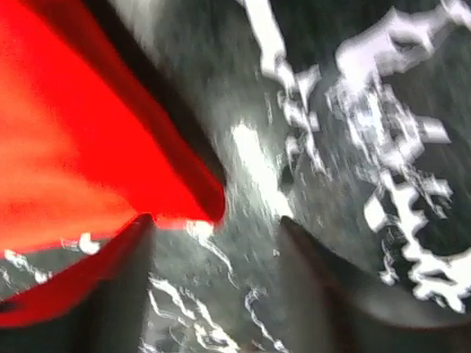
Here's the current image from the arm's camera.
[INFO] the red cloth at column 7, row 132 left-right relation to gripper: left
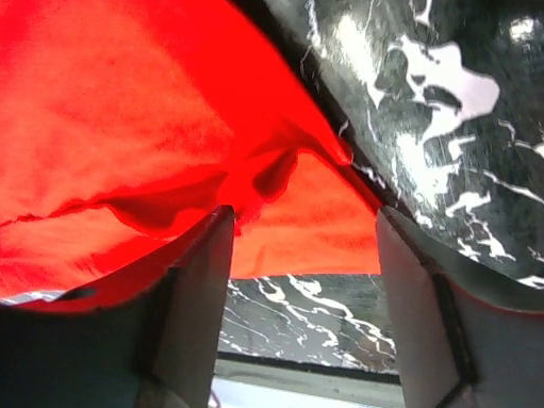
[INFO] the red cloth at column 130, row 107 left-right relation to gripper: left
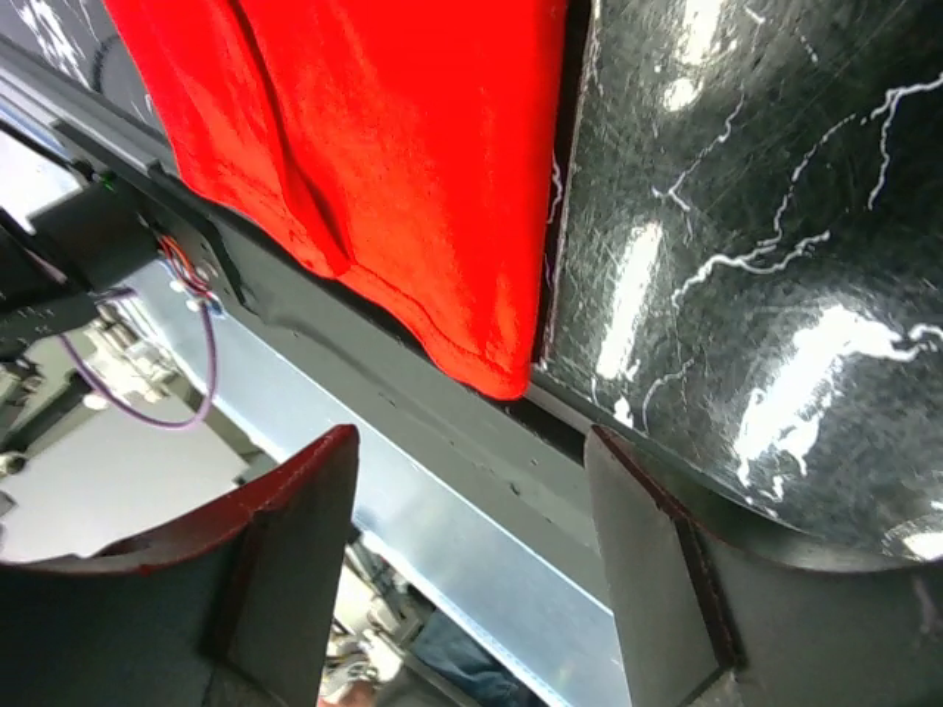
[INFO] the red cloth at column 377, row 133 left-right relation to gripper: left
